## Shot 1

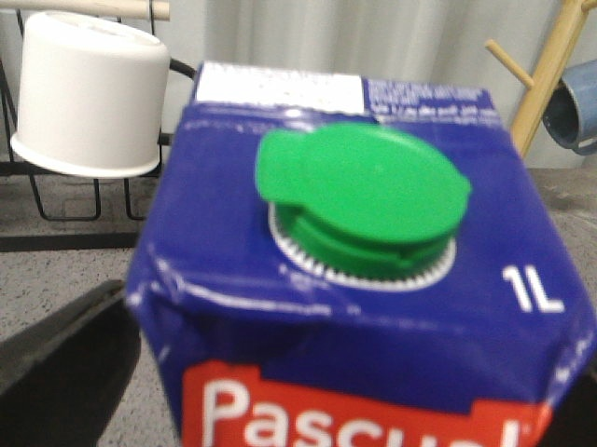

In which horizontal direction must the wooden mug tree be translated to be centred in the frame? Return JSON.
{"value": "left"}
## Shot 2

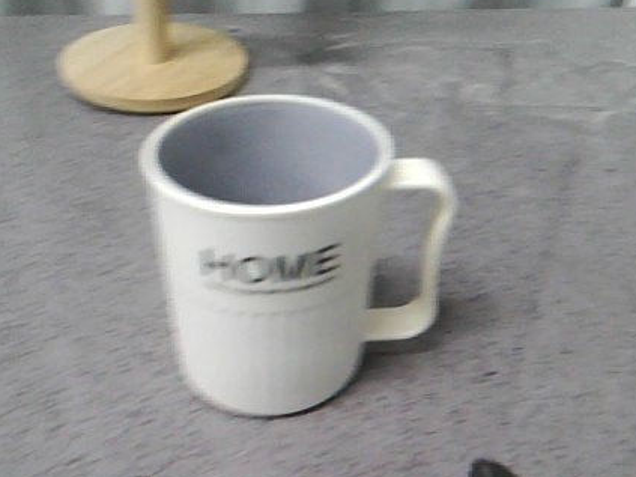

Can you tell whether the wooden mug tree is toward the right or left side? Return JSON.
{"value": "left"}
